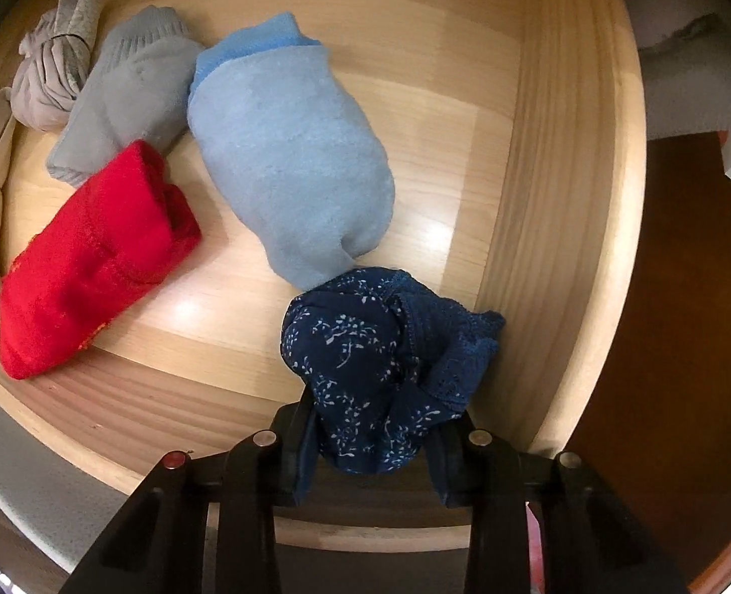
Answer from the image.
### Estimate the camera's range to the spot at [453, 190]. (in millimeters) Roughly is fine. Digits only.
120

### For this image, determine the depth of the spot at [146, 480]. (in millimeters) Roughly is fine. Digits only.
53

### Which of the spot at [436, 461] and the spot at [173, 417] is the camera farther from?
spot at [173, 417]

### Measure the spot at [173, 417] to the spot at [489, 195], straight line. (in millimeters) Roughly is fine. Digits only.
172

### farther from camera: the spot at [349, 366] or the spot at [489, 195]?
spot at [489, 195]

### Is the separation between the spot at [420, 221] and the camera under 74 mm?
No.

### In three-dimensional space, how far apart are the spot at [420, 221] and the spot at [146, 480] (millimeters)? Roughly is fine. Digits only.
130

